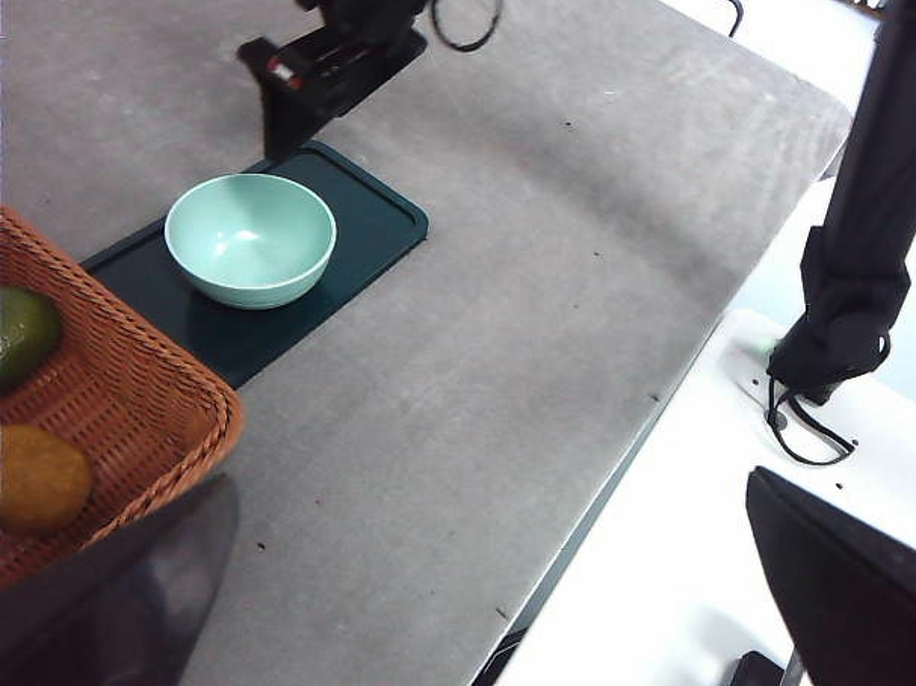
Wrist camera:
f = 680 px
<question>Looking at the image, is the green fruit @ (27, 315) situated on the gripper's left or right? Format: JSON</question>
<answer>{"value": "left"}</answer>
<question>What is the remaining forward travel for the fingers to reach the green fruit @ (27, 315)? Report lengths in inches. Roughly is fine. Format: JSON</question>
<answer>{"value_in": 12}</answer>
